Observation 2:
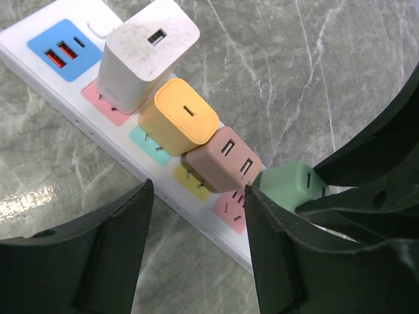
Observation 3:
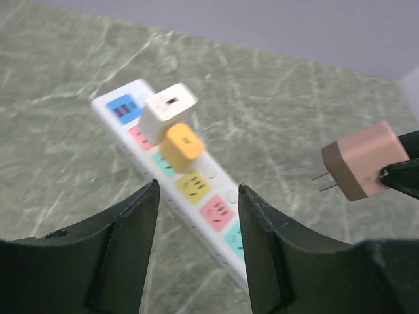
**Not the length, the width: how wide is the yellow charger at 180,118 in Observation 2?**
Roughly 4.1 centimeters.

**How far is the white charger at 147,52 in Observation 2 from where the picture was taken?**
Its depth is about 13.7 centimeters.

